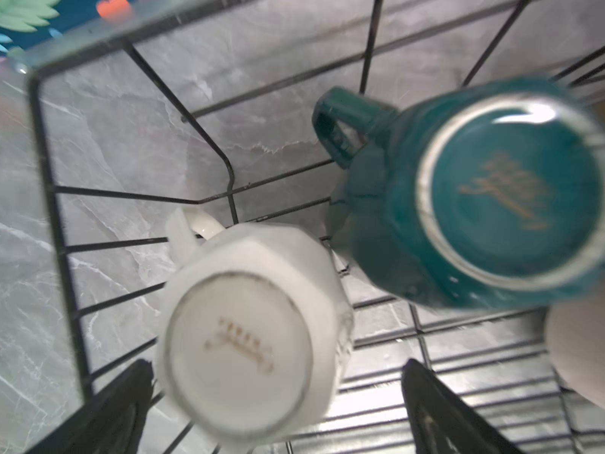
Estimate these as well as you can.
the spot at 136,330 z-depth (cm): 21.2
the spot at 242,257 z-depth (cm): 7.6
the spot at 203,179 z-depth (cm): 21.4
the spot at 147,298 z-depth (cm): 21.2
